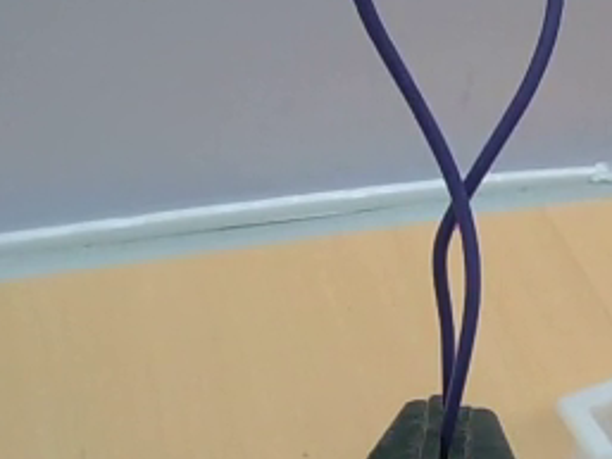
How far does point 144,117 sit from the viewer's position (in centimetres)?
51.3

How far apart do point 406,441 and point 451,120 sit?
45.4 cm

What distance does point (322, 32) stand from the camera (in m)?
0.499

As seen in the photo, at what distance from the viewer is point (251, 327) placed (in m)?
0.494

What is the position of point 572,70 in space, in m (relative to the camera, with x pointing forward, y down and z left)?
(0.553, -0.097, -0.160)

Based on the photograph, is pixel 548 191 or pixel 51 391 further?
pixel 548 191

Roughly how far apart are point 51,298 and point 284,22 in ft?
0.603

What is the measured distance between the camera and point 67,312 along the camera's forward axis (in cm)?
49.9

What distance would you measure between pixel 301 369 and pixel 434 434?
1.164ft

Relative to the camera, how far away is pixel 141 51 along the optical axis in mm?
486

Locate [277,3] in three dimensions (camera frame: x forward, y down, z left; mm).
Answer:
(483, -111, 12)

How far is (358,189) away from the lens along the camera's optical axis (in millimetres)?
578

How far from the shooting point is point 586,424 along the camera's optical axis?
36.1 cm

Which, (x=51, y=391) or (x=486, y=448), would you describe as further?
(x=51, y=391)

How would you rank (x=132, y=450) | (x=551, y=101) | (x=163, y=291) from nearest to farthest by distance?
1. (x=132, y=450)
2. (x=163, y=291)
3. (x=551, y=101)

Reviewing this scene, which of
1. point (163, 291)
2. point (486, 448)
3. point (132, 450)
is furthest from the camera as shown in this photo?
point (163, 291)

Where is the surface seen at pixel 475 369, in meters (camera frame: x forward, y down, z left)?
(0.477, 0.073, -0.088)

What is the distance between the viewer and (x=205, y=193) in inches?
21.94

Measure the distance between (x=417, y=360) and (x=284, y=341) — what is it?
2.73 inches

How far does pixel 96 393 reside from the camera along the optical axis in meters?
0.462

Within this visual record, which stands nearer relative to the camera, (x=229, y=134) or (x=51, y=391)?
(x=51, y=391)

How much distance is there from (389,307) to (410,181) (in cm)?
10.8

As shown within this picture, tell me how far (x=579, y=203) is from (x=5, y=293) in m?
0.334
